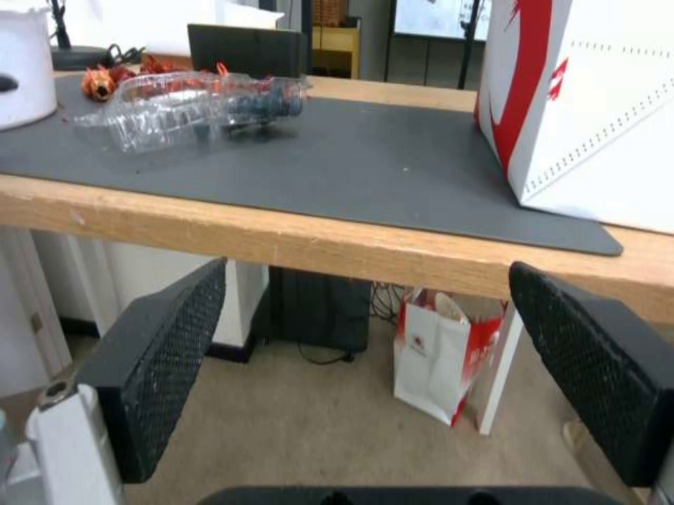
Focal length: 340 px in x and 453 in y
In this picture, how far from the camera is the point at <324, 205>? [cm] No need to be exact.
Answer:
29 centimeters
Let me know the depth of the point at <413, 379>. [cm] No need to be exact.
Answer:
111 centimeters
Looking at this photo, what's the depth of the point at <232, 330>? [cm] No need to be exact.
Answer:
120 centimeters
